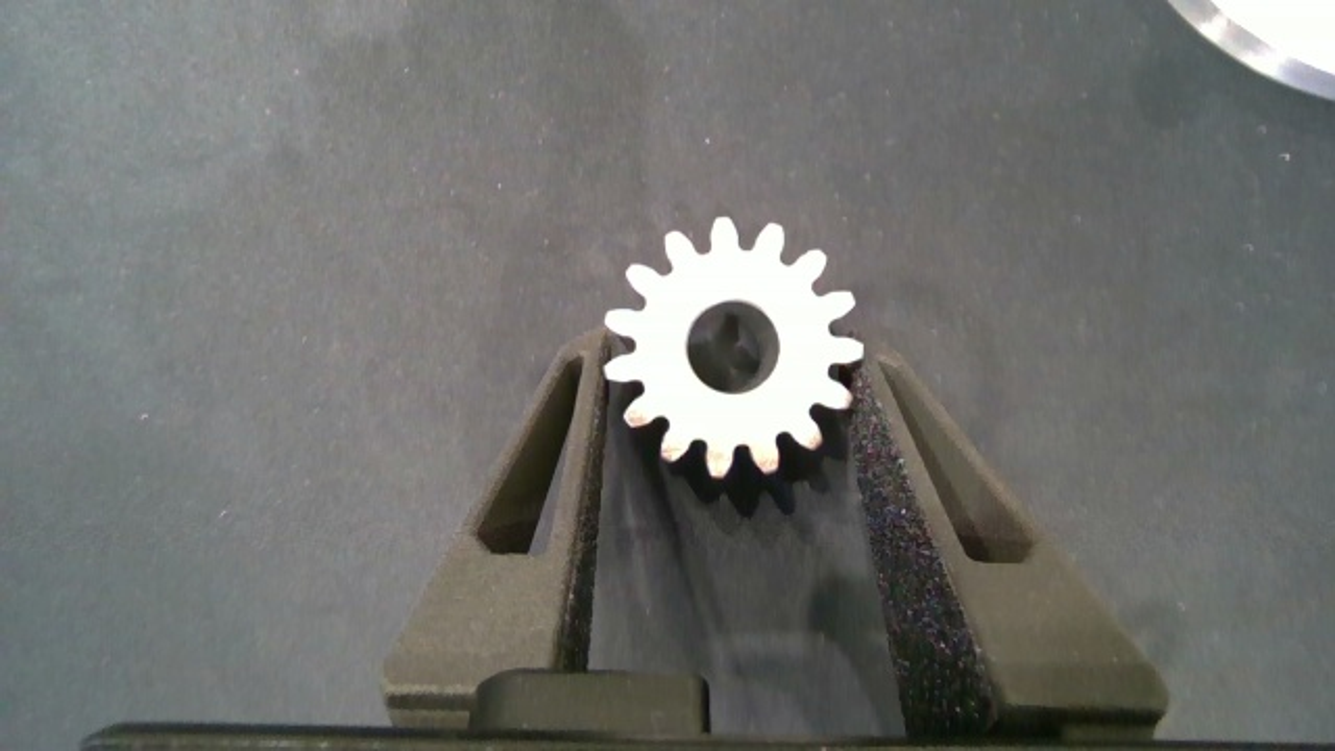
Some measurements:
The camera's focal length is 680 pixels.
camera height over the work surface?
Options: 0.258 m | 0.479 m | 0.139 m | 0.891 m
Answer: 0.139 m
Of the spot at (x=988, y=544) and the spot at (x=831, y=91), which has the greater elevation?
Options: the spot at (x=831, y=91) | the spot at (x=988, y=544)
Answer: the spot at (x=988, y=544)
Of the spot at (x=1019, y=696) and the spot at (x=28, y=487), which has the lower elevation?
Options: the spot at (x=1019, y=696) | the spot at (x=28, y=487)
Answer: the spot at (x=28, y=487)
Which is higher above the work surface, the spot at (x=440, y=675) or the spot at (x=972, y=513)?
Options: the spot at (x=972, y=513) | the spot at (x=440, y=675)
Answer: the spot at (x=440, y=675)
